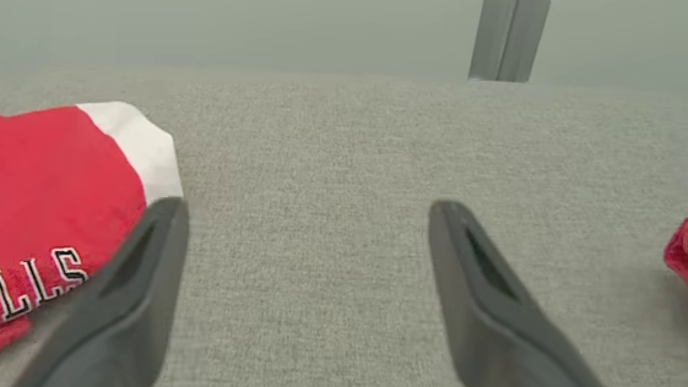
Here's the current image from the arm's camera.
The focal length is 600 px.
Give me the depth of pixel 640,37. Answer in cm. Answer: 73.3
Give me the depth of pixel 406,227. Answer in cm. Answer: 28.5
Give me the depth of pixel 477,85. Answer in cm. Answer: 43.9
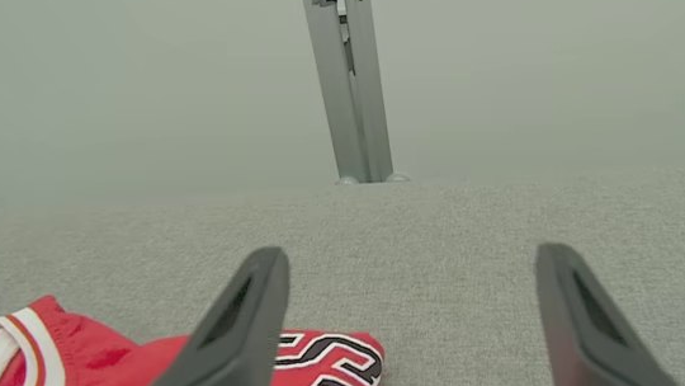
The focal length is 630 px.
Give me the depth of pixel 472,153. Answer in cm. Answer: 79.7
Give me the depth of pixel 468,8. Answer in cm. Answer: 71.5
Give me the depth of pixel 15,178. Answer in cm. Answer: 95.8
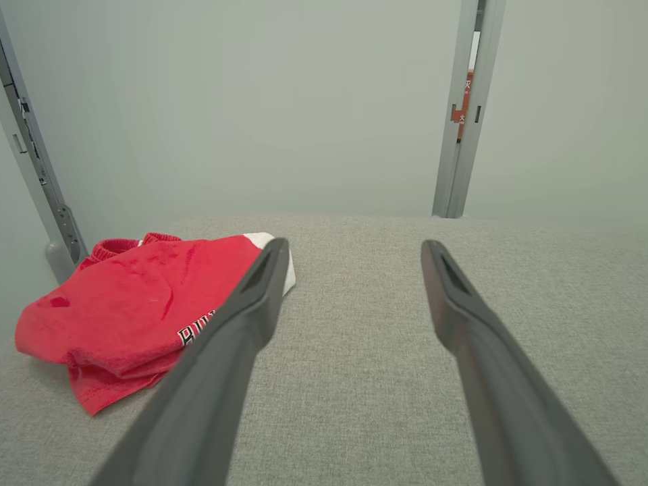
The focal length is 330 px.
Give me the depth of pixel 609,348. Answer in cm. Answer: 25.4
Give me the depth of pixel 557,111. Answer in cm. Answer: 64.9
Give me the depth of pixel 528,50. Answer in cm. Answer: 60.1
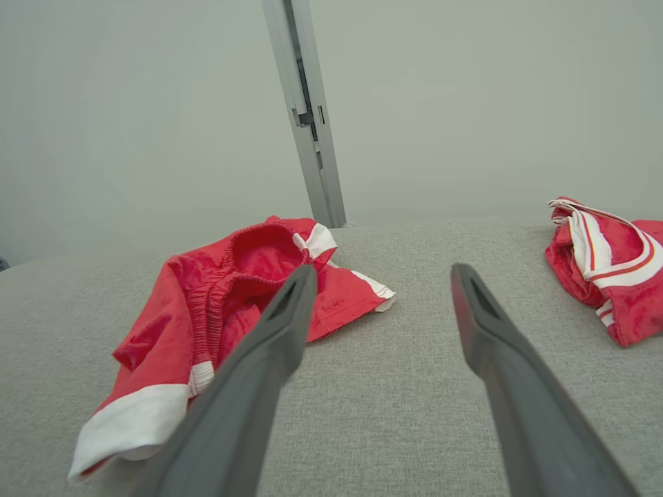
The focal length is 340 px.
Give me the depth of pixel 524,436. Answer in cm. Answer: 5.7
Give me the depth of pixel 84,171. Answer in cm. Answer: 85.3
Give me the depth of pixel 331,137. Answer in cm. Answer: 70.8
